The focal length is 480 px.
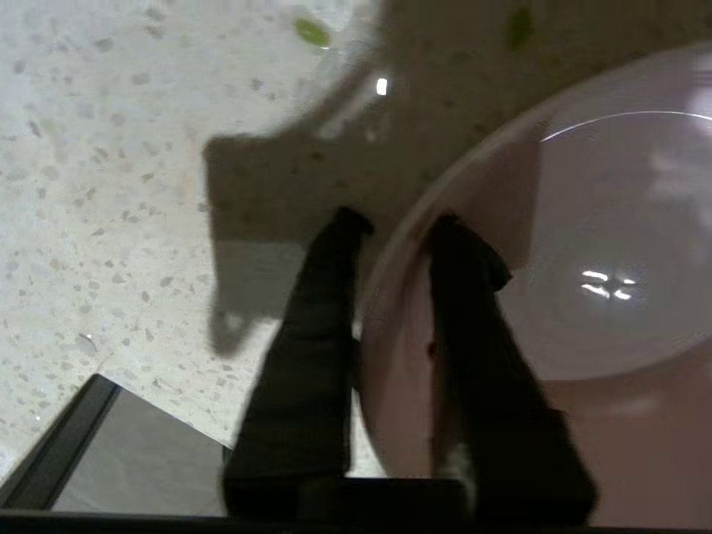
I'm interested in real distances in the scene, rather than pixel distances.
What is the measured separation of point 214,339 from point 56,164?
6.1cm

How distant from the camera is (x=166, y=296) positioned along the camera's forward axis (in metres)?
0.132

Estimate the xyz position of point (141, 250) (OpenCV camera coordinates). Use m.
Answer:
(-0.056, -0.004, 0.125)

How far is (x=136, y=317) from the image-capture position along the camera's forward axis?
0.136 metres

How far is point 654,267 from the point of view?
0.449ft

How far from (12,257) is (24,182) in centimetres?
2.4

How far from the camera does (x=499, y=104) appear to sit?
0.365ft

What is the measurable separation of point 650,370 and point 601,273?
0.125 feet

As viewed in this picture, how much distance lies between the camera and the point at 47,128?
0.351 feet

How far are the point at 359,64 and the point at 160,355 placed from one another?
9.9 cm

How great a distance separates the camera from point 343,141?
0.114 meters

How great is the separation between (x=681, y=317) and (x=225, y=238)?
0.428 feet

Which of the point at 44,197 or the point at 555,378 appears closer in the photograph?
the point at 44,197

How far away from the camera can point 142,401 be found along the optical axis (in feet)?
0.505

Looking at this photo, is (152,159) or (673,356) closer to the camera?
(152,159)

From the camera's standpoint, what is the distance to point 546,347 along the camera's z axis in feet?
0.497

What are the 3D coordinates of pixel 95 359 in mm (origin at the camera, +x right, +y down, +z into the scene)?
(-79, 28, 144)

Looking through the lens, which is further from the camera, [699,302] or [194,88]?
[699,302]

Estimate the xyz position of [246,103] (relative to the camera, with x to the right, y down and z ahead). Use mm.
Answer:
(-24, -35, 105)

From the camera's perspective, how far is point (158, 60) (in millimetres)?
99
